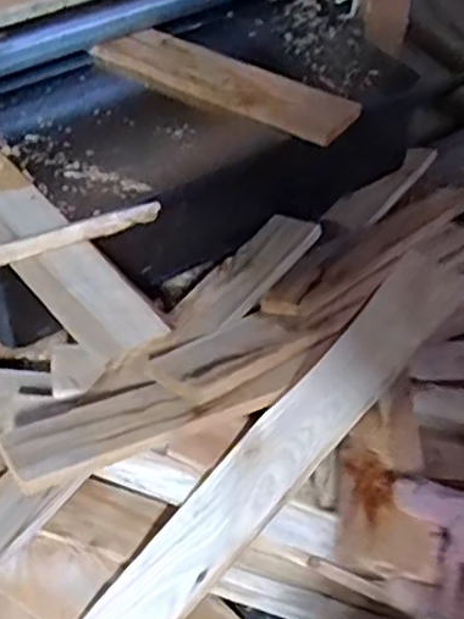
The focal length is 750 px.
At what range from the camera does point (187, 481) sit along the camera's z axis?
681 millimetres

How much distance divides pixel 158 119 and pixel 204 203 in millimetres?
106

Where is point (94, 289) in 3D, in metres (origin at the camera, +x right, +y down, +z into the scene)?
(-0.112, -0.015, 0.607)

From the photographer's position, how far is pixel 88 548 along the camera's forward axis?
68.3cm

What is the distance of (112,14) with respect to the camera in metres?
0.847

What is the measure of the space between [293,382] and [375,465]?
9.9 centimetres

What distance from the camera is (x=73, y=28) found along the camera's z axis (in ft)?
2.691

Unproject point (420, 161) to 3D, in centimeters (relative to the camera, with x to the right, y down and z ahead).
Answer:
(26.5, -20.7, 108.4)

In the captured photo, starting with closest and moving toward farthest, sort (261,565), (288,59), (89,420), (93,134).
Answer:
1. (89,420)
2. (261,565)
3. (93,134)
4. (288,59)

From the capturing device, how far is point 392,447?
641 mm

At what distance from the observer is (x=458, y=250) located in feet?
3.031

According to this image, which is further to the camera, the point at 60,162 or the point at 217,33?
the point at 217,33

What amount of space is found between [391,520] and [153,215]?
0.329 m

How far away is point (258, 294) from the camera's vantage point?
0.767 m

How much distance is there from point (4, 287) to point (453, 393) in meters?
0.466

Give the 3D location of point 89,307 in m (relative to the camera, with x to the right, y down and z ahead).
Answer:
(-0.114, -0.002, 0.598)

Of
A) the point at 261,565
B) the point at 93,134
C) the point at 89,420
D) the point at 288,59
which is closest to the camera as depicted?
the point at 89,420

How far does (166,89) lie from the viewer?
33.29 inches

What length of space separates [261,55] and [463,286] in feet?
1.410

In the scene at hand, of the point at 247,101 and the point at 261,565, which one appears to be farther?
the point at 247,101

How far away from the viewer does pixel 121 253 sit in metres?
0.767

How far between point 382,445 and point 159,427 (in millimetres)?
190
